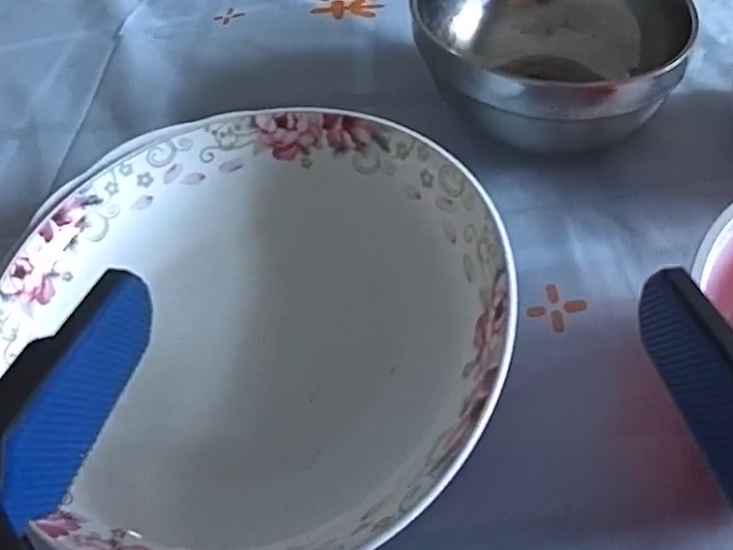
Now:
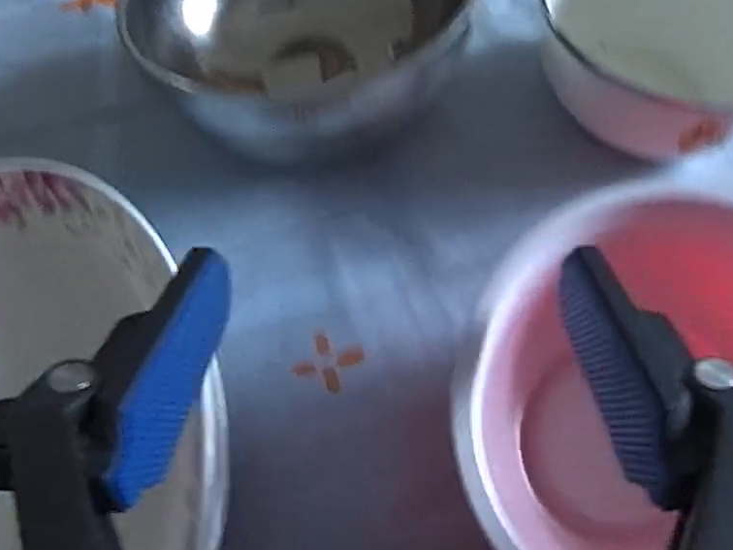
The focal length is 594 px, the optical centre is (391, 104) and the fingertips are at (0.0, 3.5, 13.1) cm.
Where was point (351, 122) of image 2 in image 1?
[596, 119]
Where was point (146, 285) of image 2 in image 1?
[446, 216]
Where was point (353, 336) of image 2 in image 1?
[579, 290]
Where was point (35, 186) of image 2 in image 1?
[332, 129]
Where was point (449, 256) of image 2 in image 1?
[657, 241]
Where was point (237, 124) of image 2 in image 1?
[507, 109]
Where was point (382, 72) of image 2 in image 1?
[628, 81]
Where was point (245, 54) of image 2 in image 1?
[503, 62]
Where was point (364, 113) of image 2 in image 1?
[608, 113]
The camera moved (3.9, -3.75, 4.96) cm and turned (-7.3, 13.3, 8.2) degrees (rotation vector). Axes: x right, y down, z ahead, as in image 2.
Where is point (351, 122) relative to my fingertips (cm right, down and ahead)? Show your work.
In image 1: (596, 119)
Lens distortion: too large to triangulate
Estimated depth ≈ 18.1 cm
Right of the camera = (x - centre x) · depth / focal length = (351 - 391) · 18.1 / 594 = -1.2 cm
Down from the camera = (y - centre y) · depth / focal length = (122 - 104) · 18.1 / 594 = 0.5 cm
From the fingertips = (right, down, depth) - fingertips = (-1.2, 0.5, 18.1) - (0.0, 3.5, 13.1) = (-1.2, -3.0, 5.0) cm
Between the fingers? no
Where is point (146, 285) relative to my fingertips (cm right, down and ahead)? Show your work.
In image 1: (446, 216)
Lens distortion: too large to triangulate
Estimated depth ≈ 14.4 cm
Right of the camera ≈ -6.5 cm
Down from the camera ≈ 4.8 cm
From the fingertips = (right, down, depth) - fingertips = (-6.5, 4.8, 14.4) - (0.0, 3.5, 13.1) = (-6.5, 1.3, 1.3) cm
Between the fingers? no
